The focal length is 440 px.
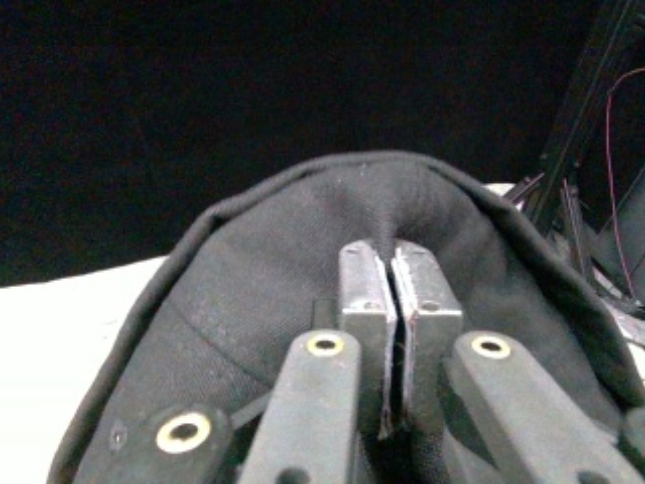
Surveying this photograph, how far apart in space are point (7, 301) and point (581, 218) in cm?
168.7

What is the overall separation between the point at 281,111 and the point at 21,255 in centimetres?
73.9

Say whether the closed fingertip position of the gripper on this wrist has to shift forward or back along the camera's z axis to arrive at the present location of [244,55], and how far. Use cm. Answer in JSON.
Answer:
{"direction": "forward", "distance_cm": 81.8}

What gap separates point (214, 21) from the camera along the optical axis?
868 mm

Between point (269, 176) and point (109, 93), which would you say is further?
point (269, 176)

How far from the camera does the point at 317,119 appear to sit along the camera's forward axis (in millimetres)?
1084

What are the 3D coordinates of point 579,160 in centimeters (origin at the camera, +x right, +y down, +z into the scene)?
(77.1, -24.5, 128.1)

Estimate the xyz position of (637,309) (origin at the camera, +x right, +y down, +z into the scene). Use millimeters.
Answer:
(950, 203, 1277)

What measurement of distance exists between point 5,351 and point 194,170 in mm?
702

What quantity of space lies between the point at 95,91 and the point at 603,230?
4.646ft

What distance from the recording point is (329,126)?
1106 millimetres

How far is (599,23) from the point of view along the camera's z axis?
3.473 feet

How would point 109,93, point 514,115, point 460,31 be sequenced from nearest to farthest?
point 109,93 → point 460,31 → point 514,115

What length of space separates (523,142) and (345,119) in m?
0.605

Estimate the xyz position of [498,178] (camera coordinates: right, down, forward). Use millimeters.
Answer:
(580, -209, 1417)

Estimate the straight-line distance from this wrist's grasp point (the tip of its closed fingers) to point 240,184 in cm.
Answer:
107.9

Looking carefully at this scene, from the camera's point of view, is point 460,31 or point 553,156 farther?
point 553,156

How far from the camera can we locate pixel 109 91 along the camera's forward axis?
903 millimetres

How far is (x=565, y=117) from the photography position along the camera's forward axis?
1215mm

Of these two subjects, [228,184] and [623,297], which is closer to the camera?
[228,184]

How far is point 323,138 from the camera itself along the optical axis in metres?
1.125

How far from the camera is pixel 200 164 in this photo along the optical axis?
1082 mm

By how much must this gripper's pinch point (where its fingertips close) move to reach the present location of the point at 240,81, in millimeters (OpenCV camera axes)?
(-191, -358, 854)

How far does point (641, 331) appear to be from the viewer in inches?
49.98

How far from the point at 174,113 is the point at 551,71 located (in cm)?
99.2

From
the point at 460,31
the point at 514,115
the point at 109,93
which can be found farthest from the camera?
the point at 514,115

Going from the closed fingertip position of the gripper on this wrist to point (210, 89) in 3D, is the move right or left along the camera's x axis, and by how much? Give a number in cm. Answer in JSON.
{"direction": "left", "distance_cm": 25.5}
